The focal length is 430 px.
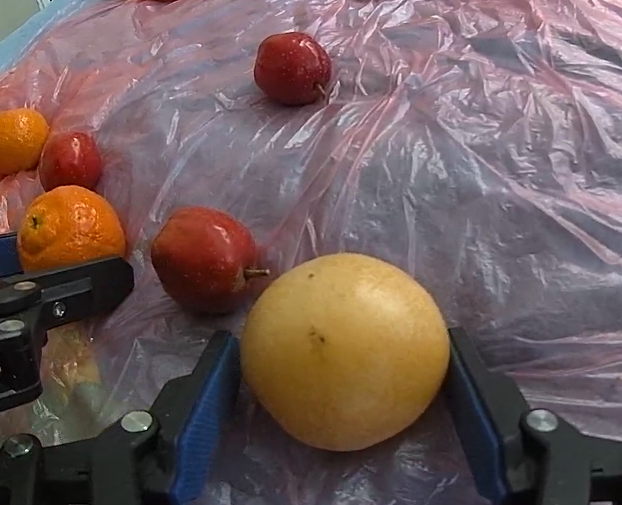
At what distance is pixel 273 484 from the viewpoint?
99 mm

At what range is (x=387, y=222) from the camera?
133mm

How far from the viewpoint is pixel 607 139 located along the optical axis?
0.132 metres

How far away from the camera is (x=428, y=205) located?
13.3 centimetres

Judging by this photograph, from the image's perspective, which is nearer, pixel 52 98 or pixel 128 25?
pixel 52 98

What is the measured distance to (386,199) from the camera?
0.138 meters

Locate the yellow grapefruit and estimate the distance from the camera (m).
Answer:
(343,351), 0.087 m

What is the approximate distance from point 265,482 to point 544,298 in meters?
0.093

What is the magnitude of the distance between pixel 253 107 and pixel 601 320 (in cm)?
16.1

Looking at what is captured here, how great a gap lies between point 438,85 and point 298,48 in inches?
2.48

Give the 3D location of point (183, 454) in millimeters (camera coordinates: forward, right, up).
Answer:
(73, -25, -39)

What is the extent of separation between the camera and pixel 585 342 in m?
0.100

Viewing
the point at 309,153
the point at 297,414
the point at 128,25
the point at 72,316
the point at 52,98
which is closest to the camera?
the point at 297,414

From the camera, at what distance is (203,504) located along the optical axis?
96 mm

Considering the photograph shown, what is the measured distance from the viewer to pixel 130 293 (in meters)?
0.143

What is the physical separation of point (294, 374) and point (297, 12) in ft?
0.736

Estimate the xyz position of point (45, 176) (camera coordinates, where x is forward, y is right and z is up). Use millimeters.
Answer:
(163, -121, 32)

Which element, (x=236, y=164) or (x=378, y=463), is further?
(x=236, y=164)
